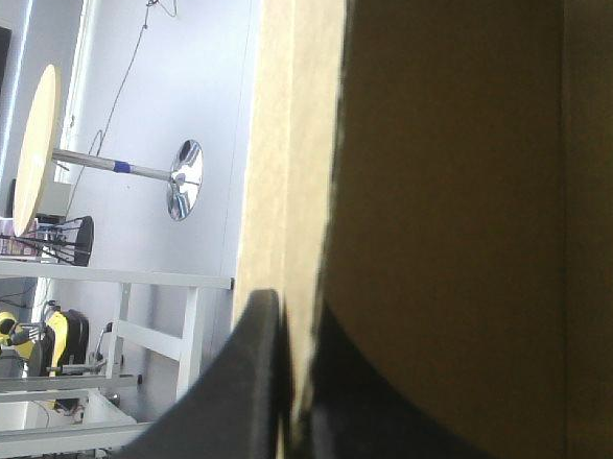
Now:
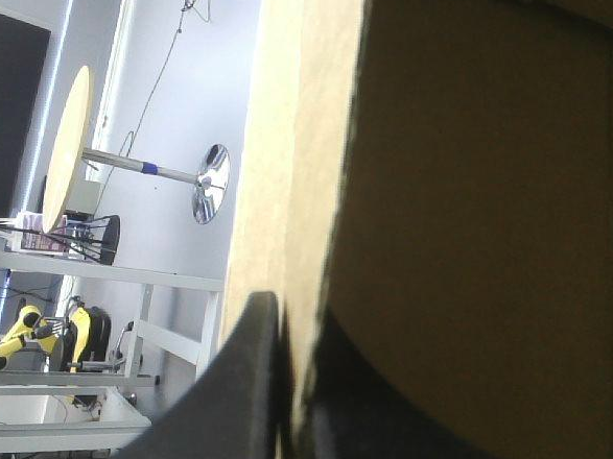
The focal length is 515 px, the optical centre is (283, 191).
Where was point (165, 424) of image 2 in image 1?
on the gripper
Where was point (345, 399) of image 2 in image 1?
on the gripper
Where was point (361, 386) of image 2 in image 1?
on the gripper
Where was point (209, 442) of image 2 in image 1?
on the gripper
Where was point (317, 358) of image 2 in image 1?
on the gripper
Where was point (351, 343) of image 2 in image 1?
on the gripper
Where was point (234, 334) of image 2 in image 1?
on the gripper
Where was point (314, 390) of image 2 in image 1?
on the gripper
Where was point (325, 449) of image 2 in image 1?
on the gripper
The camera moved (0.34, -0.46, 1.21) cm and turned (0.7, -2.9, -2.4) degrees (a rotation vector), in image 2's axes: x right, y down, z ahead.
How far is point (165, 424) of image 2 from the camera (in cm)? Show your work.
In image 1: it moves with the camera, so can't triangulate
Depth by eye ≈ 6.9 cm
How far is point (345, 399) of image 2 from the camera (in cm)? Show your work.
In image 1: it moves with the camera, so can't triangulate
Depth by eye ≈ 7.4 cm
